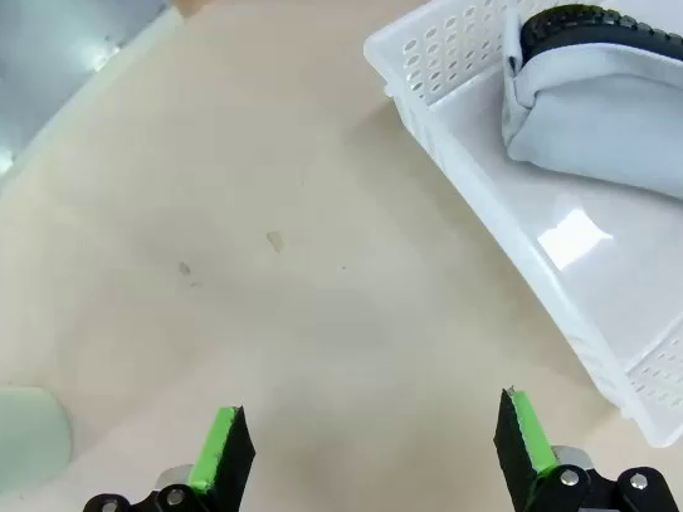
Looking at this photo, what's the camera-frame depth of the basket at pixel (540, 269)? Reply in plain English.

The basket at pixel (540, 269) lies at roughly 0.159 meters from the camera.

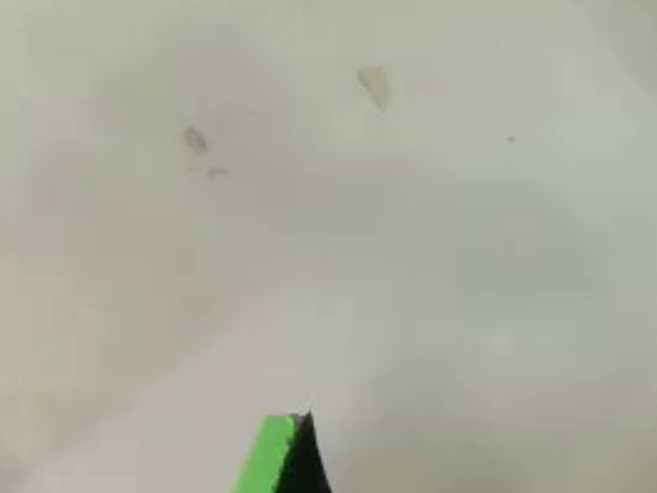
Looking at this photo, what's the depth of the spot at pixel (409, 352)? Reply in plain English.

The spot at pixel (409, 352) lies at roughly 0.252 meters from the camera.

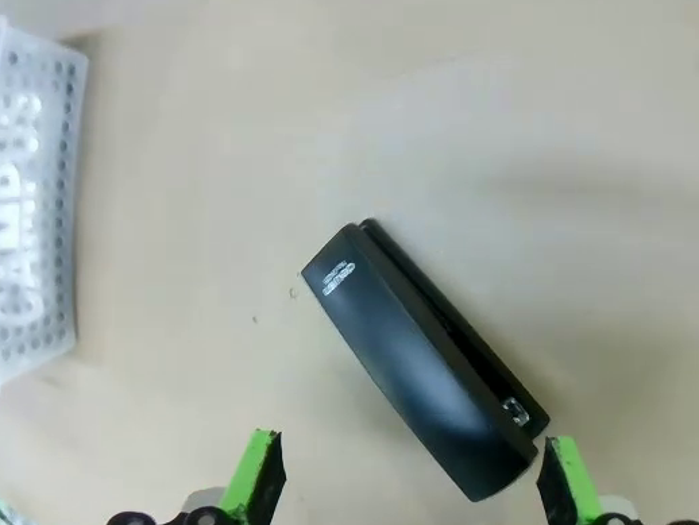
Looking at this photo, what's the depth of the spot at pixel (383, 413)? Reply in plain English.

The spot at pixel (383, 413) lies at roughly 0.221 meters from the camera.

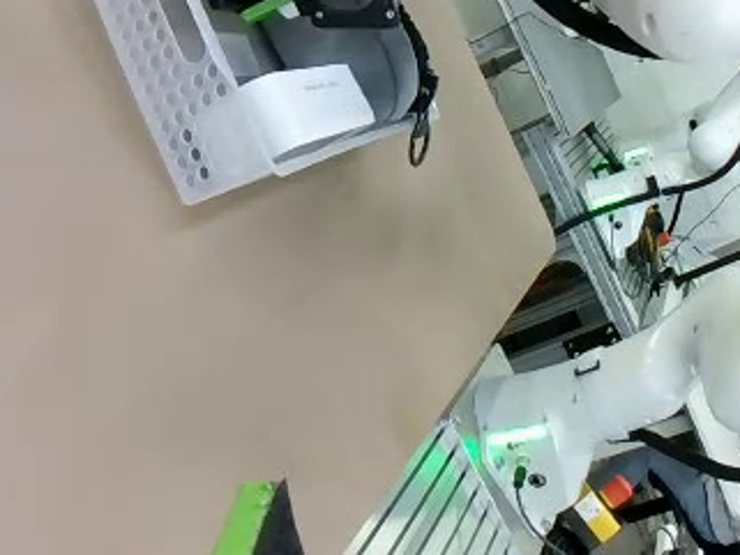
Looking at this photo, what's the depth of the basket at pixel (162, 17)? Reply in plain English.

The basket at pixel (162, 17) lies at roughly 0.454 meters from the camera.

